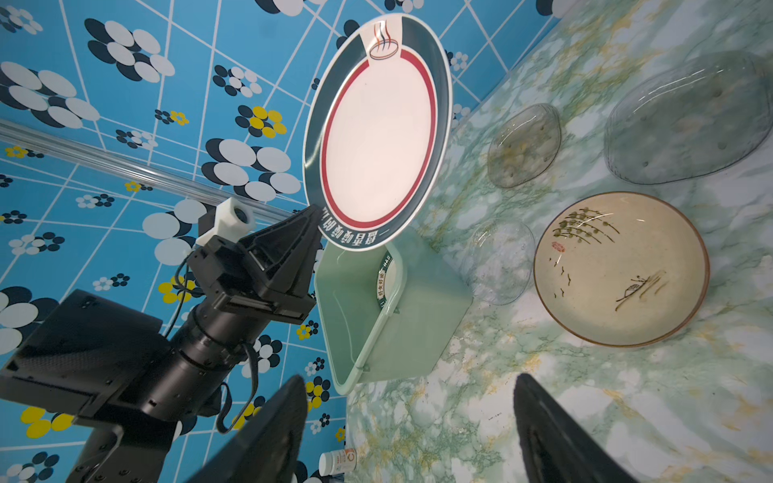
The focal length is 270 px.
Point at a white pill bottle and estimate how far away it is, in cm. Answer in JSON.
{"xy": [336, 462], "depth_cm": 64.9}
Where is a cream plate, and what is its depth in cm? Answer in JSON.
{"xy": [619, 267], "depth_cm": 33.7}
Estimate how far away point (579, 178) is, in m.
0.41
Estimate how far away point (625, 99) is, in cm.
39.0
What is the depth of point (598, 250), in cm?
35.9
